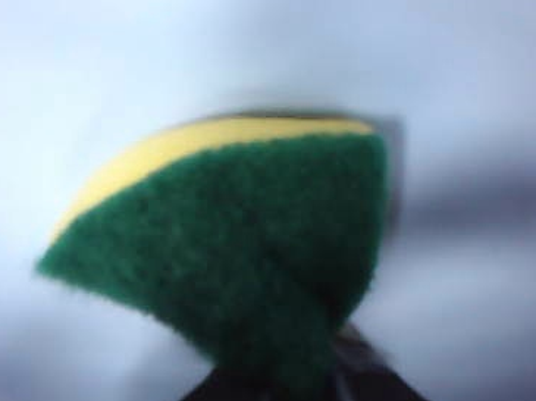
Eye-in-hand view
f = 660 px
1. Teleop here, how wide is the sponge so I can set the jaws in cm?
5.4 cm, roughly.
2. How far away from the viewer does the sponge sit in cm?
I'd estimate 11.0 cm.
